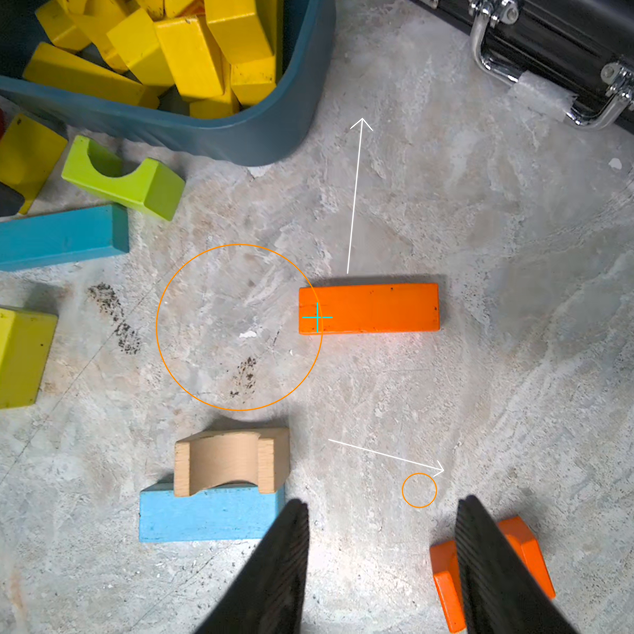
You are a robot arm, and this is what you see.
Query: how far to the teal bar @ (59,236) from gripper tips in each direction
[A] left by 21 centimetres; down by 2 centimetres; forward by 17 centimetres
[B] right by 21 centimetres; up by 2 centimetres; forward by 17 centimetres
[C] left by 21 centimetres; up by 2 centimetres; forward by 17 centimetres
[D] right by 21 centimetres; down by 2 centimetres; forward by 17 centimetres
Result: C
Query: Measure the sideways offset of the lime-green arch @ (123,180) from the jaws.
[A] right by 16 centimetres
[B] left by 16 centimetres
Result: B
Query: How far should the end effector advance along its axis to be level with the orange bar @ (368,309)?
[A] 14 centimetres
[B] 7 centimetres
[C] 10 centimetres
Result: A
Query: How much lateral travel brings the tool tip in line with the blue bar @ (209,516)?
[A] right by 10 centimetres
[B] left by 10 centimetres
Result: B
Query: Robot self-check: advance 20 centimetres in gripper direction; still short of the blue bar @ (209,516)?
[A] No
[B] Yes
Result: A
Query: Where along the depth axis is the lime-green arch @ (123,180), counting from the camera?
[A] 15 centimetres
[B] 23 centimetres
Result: B
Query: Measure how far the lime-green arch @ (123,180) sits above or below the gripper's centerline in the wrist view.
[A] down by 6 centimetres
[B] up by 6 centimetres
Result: B
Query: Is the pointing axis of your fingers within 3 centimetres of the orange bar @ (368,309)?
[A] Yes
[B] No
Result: A
